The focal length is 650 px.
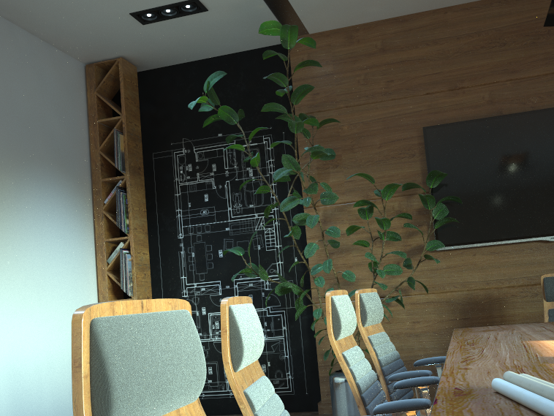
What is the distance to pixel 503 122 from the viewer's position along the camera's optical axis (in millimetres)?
5853

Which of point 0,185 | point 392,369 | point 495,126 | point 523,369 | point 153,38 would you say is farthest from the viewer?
point 153,38

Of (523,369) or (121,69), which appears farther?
(121,69)

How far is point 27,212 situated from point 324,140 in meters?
2.82

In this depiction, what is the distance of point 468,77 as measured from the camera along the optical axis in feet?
19.9

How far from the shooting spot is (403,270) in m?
6.02

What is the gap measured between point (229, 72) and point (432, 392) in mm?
3786

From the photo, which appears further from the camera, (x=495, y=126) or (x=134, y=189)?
(x=134, y=189)

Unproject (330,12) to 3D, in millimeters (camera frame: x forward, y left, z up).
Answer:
(6107, -502, 1817)

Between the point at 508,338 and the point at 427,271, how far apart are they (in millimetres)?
2631

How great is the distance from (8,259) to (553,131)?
478 centimetres

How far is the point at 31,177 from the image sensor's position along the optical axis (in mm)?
5735

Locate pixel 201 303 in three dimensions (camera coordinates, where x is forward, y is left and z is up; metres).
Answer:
(6.66, 0.78, -0.99)

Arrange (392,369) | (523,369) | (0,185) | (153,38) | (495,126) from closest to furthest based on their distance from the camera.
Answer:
1. (523,369)
2. (392,369)
3. (0,185)
4. (495,126)
5. (153,38)

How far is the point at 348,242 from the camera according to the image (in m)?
6.20

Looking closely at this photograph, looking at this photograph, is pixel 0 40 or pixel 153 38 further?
pixel 153 38

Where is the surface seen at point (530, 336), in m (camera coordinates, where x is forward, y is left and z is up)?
(3.35, -1.33, -0.67)

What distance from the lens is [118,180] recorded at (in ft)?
21.7

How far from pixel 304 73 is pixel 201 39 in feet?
3.51

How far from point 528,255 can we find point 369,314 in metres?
2.78

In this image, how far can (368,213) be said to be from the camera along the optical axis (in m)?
5.65

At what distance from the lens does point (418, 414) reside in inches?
140

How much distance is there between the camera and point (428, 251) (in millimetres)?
5979
